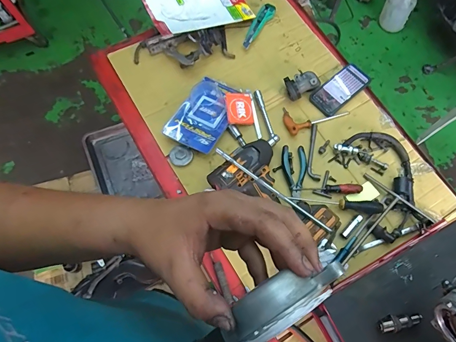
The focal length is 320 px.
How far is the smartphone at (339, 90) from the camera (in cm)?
84.5
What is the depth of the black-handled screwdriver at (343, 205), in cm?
72.7
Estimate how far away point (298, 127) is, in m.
0.809
